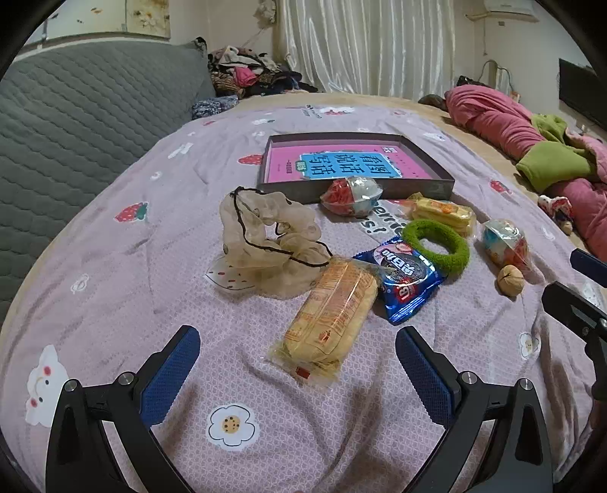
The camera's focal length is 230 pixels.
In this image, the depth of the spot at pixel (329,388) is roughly 0.137 m.
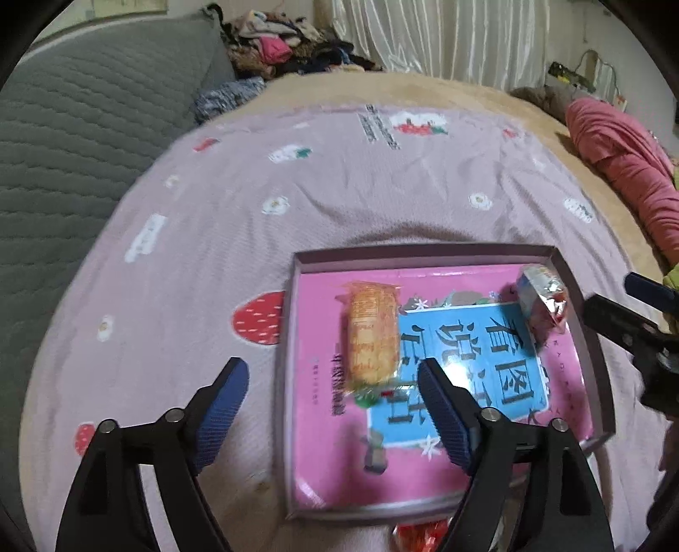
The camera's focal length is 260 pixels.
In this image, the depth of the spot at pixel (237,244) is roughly 0.289 m.
